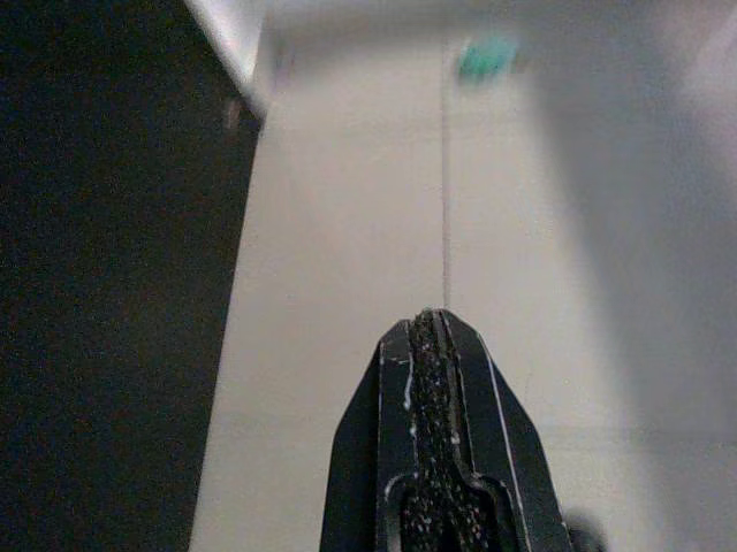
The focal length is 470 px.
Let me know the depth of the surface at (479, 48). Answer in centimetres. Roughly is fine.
94 cm
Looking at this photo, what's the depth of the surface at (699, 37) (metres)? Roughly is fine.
0.87 m
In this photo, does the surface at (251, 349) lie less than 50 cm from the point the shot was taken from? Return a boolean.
false
